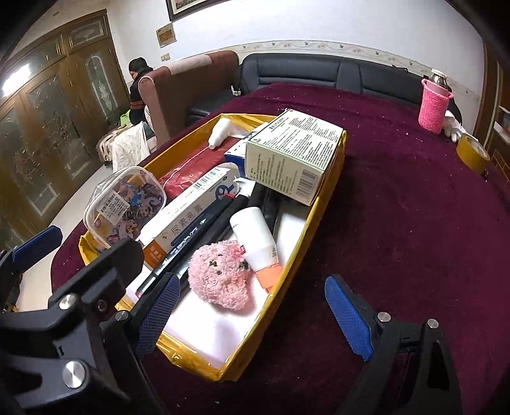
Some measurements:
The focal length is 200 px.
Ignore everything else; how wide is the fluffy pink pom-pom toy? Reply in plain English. I'd estimate 4.7 cm.
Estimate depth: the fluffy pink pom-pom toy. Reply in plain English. 14.0 cm or so.
